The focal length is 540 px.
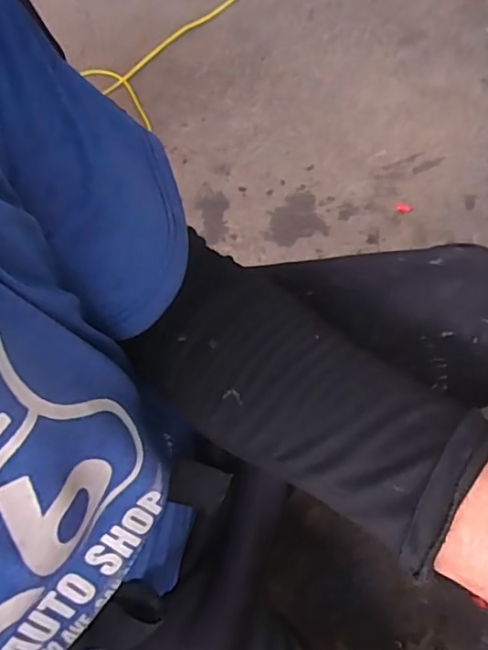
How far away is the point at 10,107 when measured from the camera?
190 millimetres

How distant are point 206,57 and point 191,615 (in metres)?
1.053

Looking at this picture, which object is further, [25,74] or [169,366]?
[169,366]

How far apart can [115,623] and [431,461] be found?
0.257 m

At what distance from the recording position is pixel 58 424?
0.742ft

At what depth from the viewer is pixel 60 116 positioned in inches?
8.27

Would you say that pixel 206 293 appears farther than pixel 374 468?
Yes

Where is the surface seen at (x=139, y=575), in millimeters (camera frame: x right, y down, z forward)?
(-68, 166, 388)

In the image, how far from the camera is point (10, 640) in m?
0.306

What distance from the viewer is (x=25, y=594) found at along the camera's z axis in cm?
25.0

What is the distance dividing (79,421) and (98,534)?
0.349 ft

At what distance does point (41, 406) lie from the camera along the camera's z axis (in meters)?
0.216

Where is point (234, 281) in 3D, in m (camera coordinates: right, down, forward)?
(-0.005, -0.026, 0.313)

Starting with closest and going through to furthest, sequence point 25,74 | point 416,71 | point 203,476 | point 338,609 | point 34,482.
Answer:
point 25,74, point 34,482, point 203,476, point 338,609, point 416,71

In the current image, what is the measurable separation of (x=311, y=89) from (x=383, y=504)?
0.943 meters

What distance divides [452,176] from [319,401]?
0.801m

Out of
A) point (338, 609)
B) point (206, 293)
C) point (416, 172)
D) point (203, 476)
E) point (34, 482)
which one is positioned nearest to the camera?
point (34, 482)

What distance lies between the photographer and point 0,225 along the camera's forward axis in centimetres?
18.9

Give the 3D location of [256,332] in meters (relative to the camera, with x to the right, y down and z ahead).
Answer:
(0.007, 0.003, 0.281)

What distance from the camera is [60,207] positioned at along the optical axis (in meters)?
0.222

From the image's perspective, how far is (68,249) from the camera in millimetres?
235

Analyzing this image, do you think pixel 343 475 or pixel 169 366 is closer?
pixel 343 475

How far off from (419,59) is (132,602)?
108.2 cm
